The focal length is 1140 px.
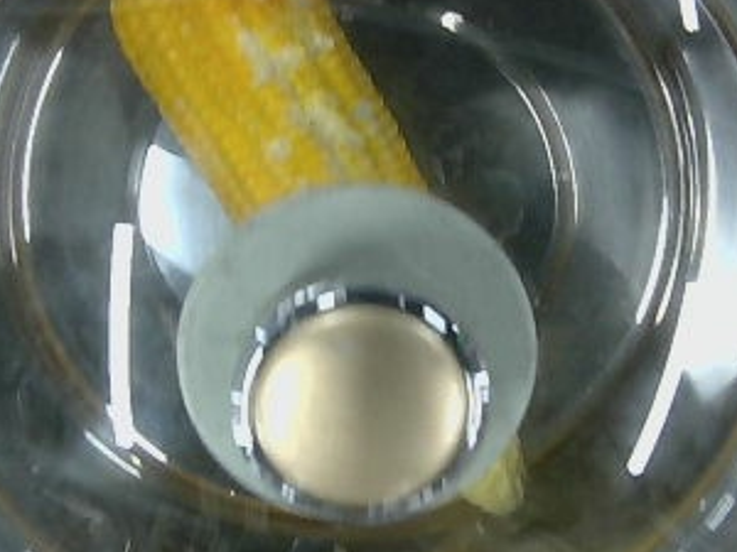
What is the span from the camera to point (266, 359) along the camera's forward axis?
192 mm

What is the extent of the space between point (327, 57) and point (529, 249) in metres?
0.105

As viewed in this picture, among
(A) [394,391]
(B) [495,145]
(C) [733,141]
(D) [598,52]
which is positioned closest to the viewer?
(A) [394,391]

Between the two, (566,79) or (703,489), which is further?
(566,79)

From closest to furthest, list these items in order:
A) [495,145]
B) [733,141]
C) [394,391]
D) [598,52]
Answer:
[394,391], [733,141], [598,52], [495,145]

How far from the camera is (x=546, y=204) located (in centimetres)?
35.1

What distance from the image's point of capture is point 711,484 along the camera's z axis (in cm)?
27.9

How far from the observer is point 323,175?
0.286 meters

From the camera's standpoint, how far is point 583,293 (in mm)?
357

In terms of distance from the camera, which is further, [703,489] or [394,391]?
[703,489]

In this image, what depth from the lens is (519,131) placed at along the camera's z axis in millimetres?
345

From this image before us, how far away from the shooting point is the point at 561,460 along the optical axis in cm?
33.5

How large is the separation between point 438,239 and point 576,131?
0.147 m

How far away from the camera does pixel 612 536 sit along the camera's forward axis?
29.7 cm

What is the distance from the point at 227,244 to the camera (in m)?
0.213

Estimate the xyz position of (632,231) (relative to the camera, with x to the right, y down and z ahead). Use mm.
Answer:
(80, -13, 342)

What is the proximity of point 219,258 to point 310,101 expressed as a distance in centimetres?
8.3

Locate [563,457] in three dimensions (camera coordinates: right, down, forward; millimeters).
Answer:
(58, 54, 335)

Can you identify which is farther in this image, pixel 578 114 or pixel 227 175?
pixel 578 114

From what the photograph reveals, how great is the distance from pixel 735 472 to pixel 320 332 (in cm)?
13.4

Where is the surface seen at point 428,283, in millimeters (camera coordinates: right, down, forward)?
(11, 1, 201)

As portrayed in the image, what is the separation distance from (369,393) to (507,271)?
0.135ft

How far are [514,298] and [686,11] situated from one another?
0.093 m
